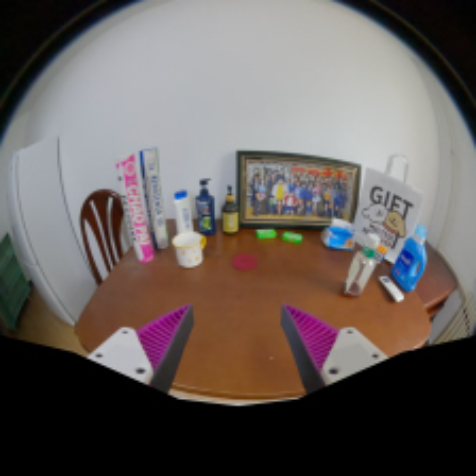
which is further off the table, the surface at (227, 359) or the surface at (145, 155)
The surface at (145, 155)
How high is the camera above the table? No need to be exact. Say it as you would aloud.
Forty centimetres
